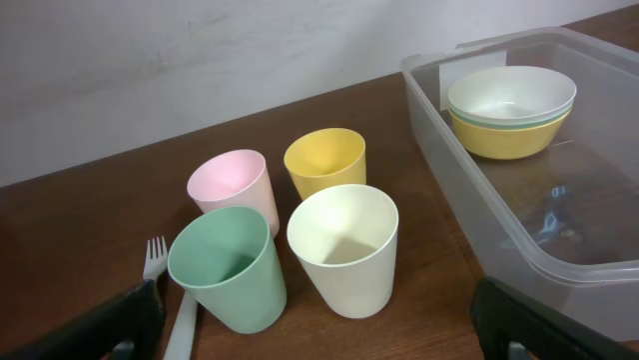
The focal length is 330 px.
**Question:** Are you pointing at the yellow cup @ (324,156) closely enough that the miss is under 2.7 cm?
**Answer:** No.

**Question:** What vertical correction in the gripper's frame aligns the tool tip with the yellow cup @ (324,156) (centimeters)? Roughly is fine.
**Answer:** The TCP, moving up or down in the gripper's own frame to center on the yellow cup @ (324,156), needs to go 5 cm down.

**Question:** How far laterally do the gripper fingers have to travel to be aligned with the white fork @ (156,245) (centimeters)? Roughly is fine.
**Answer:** The TCP must translate sideways to align with the white fork @ (156,245), by 19 cm to the left.

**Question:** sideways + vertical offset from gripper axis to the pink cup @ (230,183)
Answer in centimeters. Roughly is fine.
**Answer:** The alignment correction needed for the pink cup @ (230,183) in the gripper frame is 10 cm to the left and 8 cm down.

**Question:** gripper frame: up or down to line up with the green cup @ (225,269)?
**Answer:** To aim directly at the green cup @ (225,269), the end effector must shift, in its own frame, down.

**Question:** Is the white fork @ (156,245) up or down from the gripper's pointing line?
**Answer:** In gripper coordinates, the vertical direction toward the white fork @ (156,245) is down.

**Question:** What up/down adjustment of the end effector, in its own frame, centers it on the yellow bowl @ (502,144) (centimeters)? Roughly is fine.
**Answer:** The TCP, moving up or down in the end effector's frame to center on the yellow bowl @ (502,144), needs to go 4 cm down.

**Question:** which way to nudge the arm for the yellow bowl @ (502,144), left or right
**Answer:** The side of the gripper that the yellow bowl @ (502,144) is on is the right.

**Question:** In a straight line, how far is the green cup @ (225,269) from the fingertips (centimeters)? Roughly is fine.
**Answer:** Measured from the fingertips, the green cup @ (225,269) is 22 cm away.

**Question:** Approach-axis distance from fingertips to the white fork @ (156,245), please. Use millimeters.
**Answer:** Along the tool axis, the white fork @ (156,245) sits beyond the tool tip by 231 mm.

